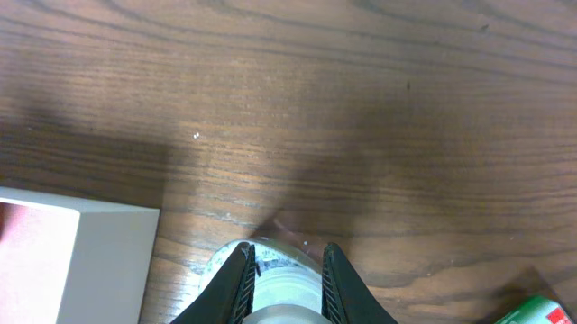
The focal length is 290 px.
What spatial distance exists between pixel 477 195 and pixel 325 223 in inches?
4.80

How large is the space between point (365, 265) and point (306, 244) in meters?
0.047

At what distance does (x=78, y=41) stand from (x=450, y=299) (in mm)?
380

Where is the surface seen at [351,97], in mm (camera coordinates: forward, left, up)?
(246, -55, 53)

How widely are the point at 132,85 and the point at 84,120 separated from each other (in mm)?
51

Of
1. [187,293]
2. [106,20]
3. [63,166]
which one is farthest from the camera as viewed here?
[106,20]

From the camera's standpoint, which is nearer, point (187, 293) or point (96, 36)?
point (187, 293)

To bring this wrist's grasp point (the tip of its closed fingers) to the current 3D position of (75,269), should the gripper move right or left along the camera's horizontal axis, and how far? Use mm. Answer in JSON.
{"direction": "left", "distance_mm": 106}

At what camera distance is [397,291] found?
0.220 m

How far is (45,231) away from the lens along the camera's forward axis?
235mm

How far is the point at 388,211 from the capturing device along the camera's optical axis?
9.05 inches

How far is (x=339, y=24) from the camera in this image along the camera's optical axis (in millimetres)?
258

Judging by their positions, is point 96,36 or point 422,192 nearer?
point 422,192

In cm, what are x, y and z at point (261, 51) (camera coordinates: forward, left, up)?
(25.6, 2.2, 9.6)

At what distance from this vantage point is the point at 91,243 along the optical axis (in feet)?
0.514

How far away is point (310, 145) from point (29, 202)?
0.180 meters

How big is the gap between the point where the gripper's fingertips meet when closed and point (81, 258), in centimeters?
12.0

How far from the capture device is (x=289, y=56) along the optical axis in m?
0.254

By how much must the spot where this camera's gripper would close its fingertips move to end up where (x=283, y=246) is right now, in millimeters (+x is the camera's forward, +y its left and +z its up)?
(134, 2, -32)

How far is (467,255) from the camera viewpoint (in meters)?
0.222

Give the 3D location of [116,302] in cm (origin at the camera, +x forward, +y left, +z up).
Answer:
(18.7, 10.9, -9.2)

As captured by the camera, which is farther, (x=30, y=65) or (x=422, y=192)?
(x=30, y=65)

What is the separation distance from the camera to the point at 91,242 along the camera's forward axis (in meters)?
0.157

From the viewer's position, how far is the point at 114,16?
0.875 ft

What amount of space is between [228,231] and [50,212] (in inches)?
5.85

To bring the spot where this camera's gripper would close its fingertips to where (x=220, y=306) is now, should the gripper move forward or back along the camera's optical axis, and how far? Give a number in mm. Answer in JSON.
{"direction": "back", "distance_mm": 33}

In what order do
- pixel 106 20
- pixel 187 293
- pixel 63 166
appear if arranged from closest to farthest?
pixel 187 293
pixel 63 166
pixel 106 20
